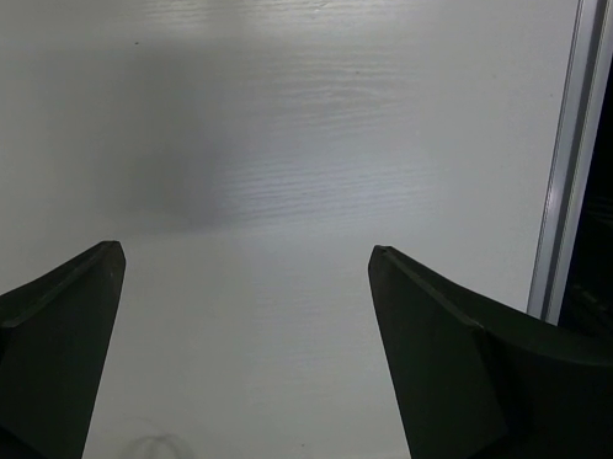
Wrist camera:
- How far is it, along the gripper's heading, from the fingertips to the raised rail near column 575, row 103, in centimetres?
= 13.2
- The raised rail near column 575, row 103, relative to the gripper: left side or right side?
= right
